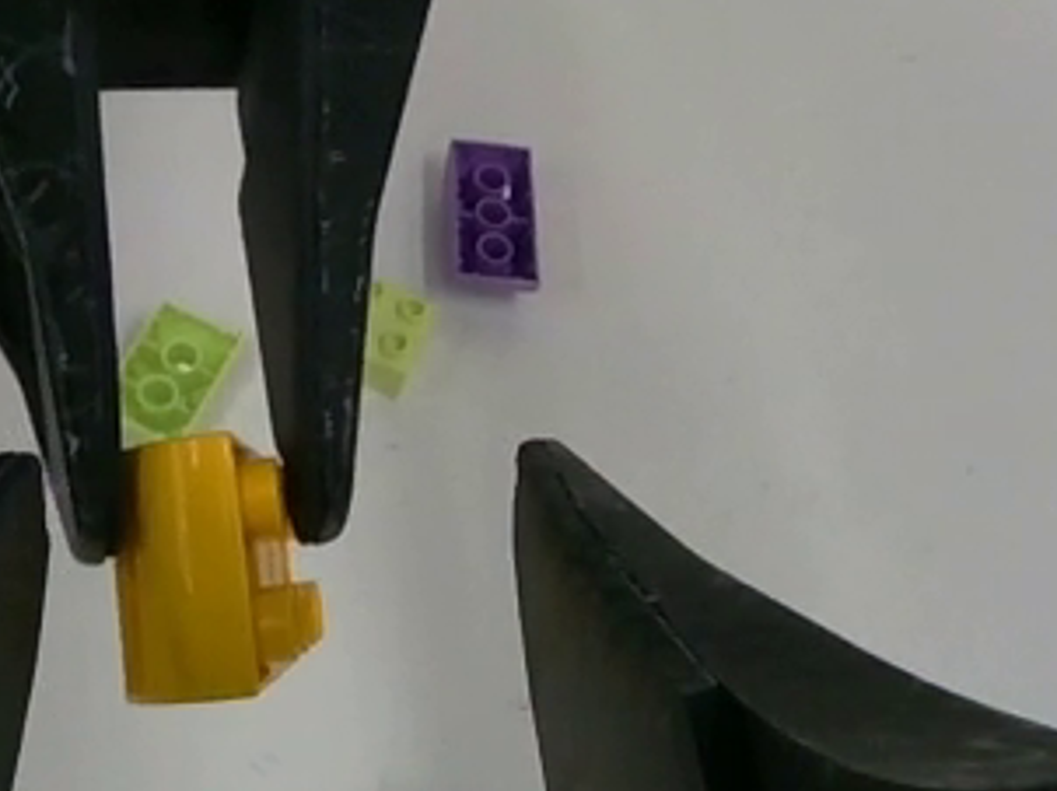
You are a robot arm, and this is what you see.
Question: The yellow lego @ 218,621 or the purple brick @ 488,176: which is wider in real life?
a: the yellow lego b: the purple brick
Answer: b: the purple brick

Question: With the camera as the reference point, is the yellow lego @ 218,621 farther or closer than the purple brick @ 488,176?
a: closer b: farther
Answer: a: closer

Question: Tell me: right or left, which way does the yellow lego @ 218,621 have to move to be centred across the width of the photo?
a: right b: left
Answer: a: right

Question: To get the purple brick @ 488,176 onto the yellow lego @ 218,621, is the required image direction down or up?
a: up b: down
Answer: b: down

